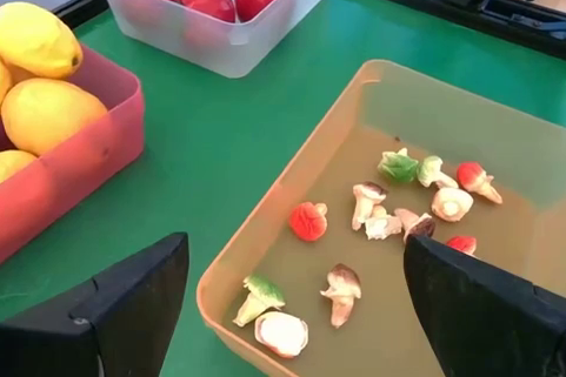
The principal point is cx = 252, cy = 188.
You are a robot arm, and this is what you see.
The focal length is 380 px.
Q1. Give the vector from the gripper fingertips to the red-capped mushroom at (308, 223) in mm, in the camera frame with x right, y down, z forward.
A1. (31, 7, 167)

